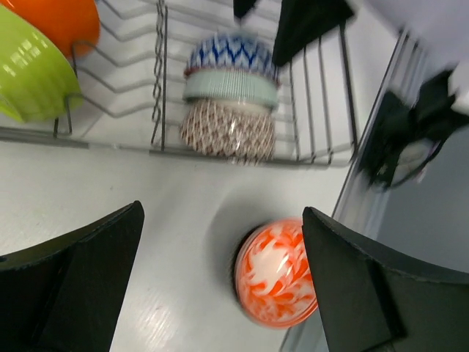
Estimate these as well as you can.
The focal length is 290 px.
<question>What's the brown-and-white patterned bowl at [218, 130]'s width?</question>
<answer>1.9 inches.</answer>
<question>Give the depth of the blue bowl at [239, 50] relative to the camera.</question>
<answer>11.3 inches.</answer>
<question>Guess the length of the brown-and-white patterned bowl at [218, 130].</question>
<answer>3.9 inches.</answer>
